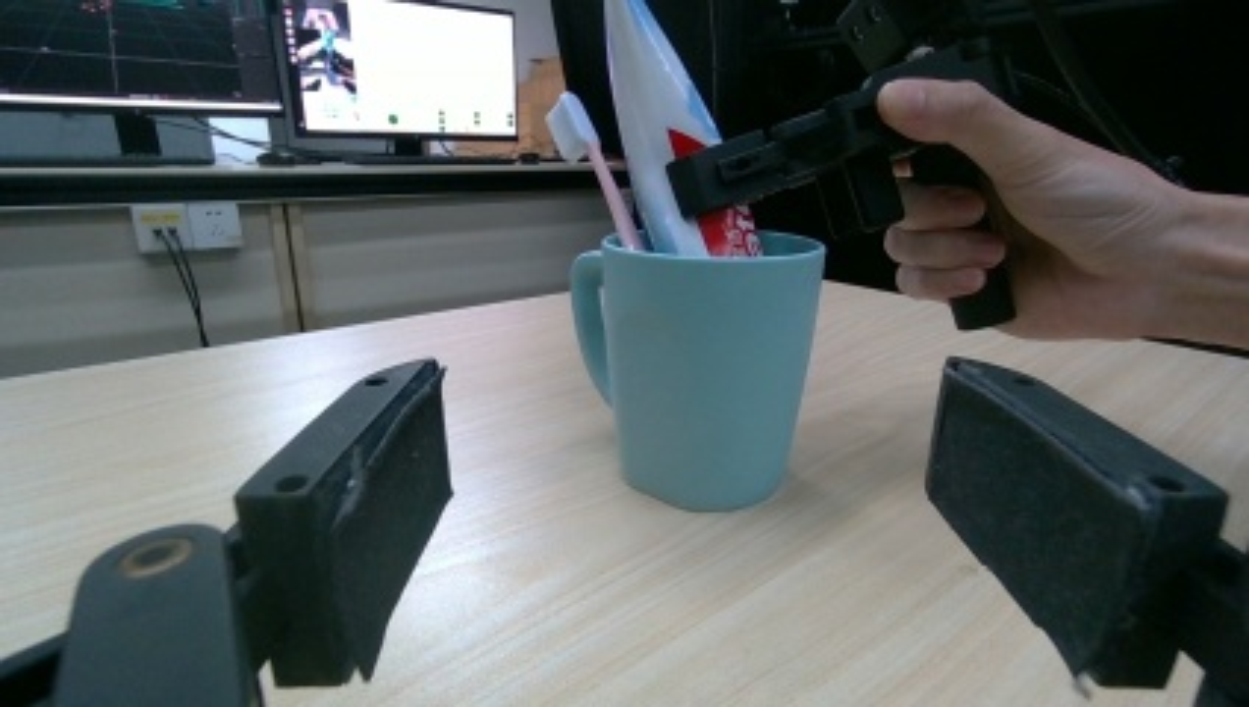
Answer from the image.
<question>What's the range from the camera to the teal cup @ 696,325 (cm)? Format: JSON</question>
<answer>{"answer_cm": 22.1}</answer>
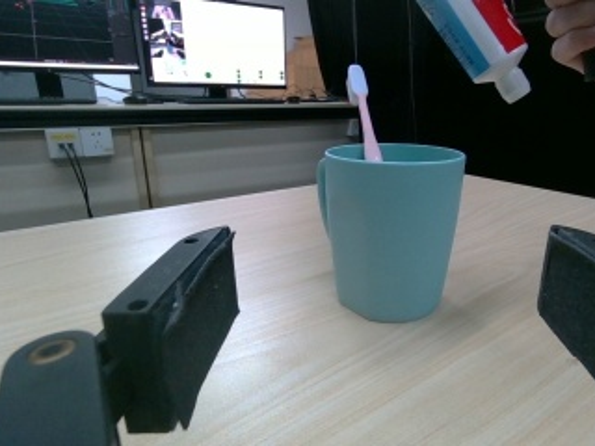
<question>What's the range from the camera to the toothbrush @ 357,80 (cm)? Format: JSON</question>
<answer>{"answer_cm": 30.0}</answer>
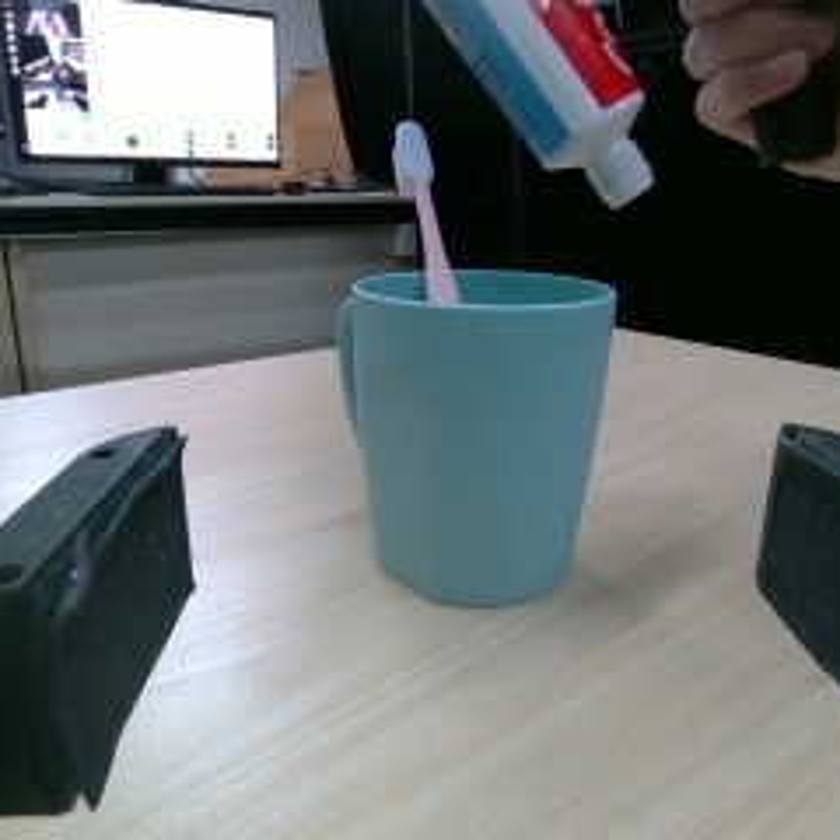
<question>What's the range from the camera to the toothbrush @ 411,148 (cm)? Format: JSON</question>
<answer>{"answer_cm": 30.2}</answer>
